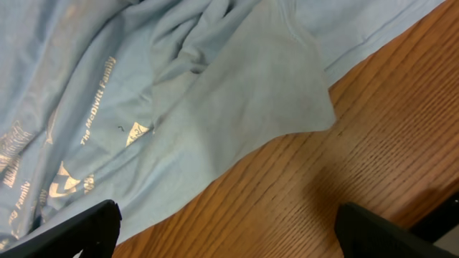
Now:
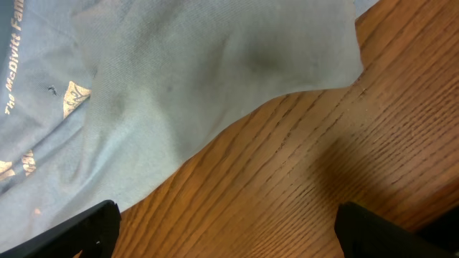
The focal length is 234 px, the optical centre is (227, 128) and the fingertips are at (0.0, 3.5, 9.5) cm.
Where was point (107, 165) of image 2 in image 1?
[154, 183]
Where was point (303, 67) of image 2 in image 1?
[296, 116]
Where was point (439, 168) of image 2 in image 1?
[401, 189]
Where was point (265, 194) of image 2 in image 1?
[270, 210]
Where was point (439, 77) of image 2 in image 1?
[390, 124]
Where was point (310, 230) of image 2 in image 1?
[308, 241]
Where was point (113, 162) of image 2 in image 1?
[160, 181]
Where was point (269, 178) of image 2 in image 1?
[274, 197]
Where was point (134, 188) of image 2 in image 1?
[172, 201]
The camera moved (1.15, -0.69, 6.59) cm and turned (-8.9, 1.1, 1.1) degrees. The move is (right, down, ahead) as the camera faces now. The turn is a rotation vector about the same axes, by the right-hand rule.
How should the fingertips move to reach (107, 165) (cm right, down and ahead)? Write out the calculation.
In image 1: (154, 183)
Lens distortion: small
Without the rotation = (154, 183) rotated by (8.9, -1.1, -1.1) degrees = (152, 147)
Shift in x = 152 - 107 = 45 px
Pixels from centre = 152 - 227 = -75 px
Depth = (focal length * move right - pixels from centre * move ahead) / shift = (234 * 1.15 - (-75) * 6.59) / 45 = (269.1 - (-494.25)) / 45 = 763.35 / 45 = 17.0 cm
Right of the camera = (x - centre x) * depth / focal length = (107 - 227) * 17.0 / 234 = -8.7 cm
Down from the camera = (y - centre y) * depth / focal length = (165 - 128) * 17.0 / 234 = 2.7 cm
Offset = (right, down, depth) - fingertips = (-8.7, 2.7, 17.0) - (0.0, 3.5, 9.5) = (-8.7, -0.8, 7.5) cm
Is that point where the fingertips would close? no
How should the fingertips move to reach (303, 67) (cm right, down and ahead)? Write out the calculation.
In image 1: (296, 116)
Lens distortion: small
Without the rotation = (296, 116) rotated by (8.9, -1.1, -1.1) degrees = (292, 78)
Shift in x = 292 - 303 = -11 px
Pixels from centre = 292 - 227 = 65 px
Depth = (focal length * move right - pixels from centre * move ahead) / shift = (234 * 1.15 - 65 * 6.59) / (-11) = (269.1 - 428.35) / (-11) = -159.25 / (-11) = 14.5 cm
Right of the camera = (x - centre x) * depth / focal length = (303 - 227) * 14.5 / 234 = 4.7 cm
Down from the camera = (y - centre y) * depth / focal length = (67 - 128) * 14.5 / 234 = -3.8 cm
Offset = (right, down, depth) - fingertips = (4.7, -3.8, 14.5) - (0.0, 3.5, 9.5) = (4.7, -7.3, 5.0) cm
Is that point where the fingertips would close? no
